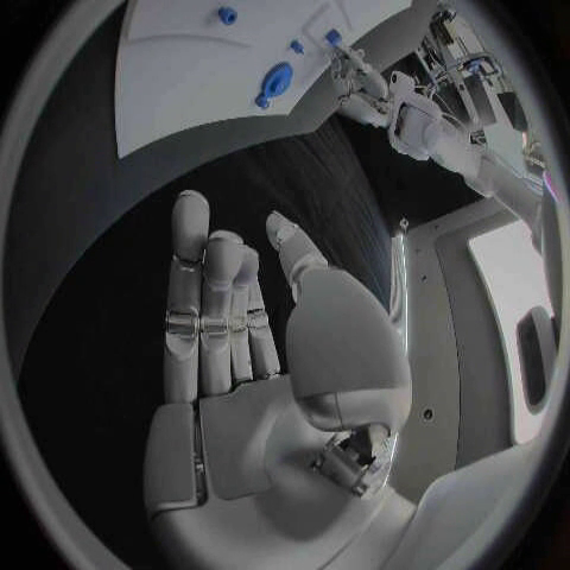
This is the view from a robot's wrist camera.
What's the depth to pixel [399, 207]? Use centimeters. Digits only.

252.1

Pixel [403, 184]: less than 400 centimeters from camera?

Yes

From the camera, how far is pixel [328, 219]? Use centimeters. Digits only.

126.7

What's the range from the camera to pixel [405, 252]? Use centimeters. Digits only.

248.1

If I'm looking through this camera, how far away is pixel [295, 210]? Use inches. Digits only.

39.6

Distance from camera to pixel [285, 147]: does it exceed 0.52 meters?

Yes

